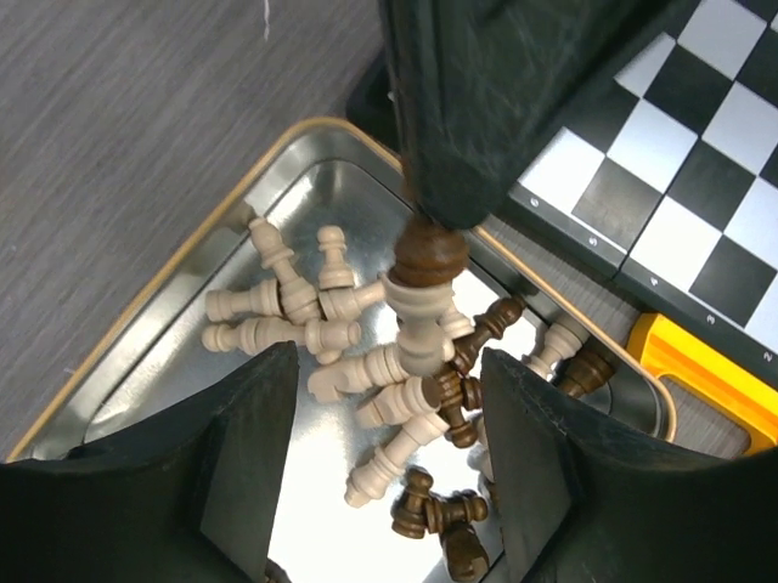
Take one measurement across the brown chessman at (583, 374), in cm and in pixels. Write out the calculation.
True size ≈ 1.7 cm
Opposite edges: (569, 360), (597, 388)
Apparent size = sqrt((597 - 569)^2 + (388 - 360)^2) = 40 px
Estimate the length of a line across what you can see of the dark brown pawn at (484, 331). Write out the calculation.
True size ≈ 4.3 cm
Opposite edges: (452, 366), (518, 296)
Apparent size = sqrt((518 - 452)^2 + (366 - 296)^2) = 96 px
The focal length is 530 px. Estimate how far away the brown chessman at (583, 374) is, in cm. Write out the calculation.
Distance from the camera = focal length * true size / apparent size = 530 * 1.7 / 40 = 22.5 cm
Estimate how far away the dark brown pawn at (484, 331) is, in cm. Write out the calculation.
Distance from the camera = focal length * true size / apparent size = 530 * 4.3 / 96 = 23.7 cm
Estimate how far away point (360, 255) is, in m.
0.24
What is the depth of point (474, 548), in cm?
21.0
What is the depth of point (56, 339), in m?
0.24
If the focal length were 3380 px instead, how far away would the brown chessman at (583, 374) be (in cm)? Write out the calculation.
Distance from the camera = focal length * true size / apparent size = 3380 * 1.7 / 40 = 143.7 cm
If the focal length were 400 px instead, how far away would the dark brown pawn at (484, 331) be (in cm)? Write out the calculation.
Distance from the camera = focal length * true size / apparent size = 400 * 4.3 / 96 = 17.9 cm
